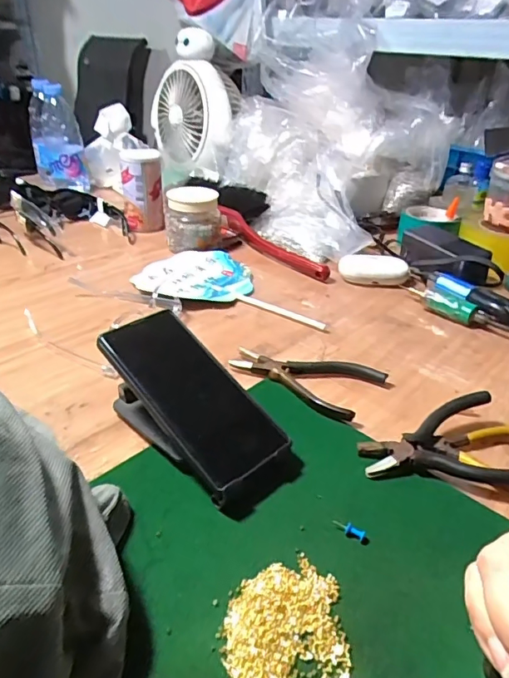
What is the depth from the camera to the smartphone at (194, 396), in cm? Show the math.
Edge pixels: (112, 328), (251, 477)
Actual size across the view ≈ 16.0 cm
Apparent size = sqrt((251 - 112)^2 + (477 - 328)^2) = 204 px
Focal length ≈ 490 px
Depth = focal length * actual size / apparent size = 490 * 16.0 / 204 = 38.4 cm
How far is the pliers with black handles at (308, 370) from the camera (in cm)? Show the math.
Edge pixels: (229, 361), (387, 377)
Actual size across the view ≈ 16.0 cm
Apparent size = sqrt((387 - 229)^2 + (377 - 361)^2) = 159 px
Depth = focal length * actual size / apparent size = 490 * 16.0 / 159 = 49.3 cm
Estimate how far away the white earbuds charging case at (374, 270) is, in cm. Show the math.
Edge pixels: (338, 268), (410, 272)
Actual size across the view ≈ 10.2 cm
Apparent size = sqrt((410 - 338)^2 + (272 - 268)^2) = 72 px
Depth = focal length * actual size / apparent size = 490 * 10.2 / 72 = 69.4 cm
